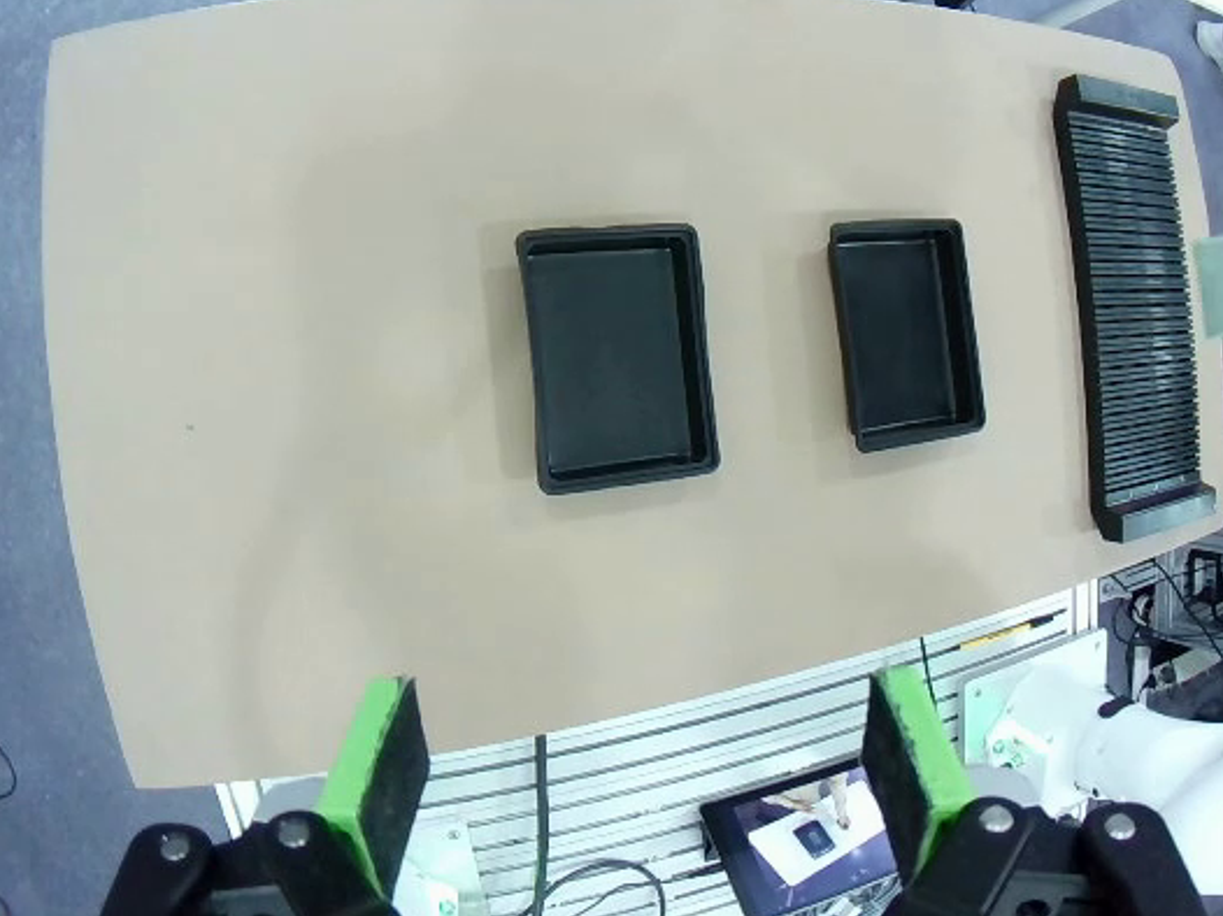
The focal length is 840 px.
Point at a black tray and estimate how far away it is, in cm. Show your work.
Pixel: (614, 308)
Edges: (606, 229), (629, 481)
Span in the image = sqrt((629 - 606)**2 + (481 - 229)**2) = 253 px
True span ~ 18.8 cm
Distance from the camera = focal length * true span / span in the image = 840 * 18.8 / 253 = 62.4 cm
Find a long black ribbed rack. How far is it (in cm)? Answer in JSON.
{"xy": [1147, 487], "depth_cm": 78.8}
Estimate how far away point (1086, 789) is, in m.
0.80
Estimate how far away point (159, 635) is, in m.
0.54
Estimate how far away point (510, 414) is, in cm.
61.4
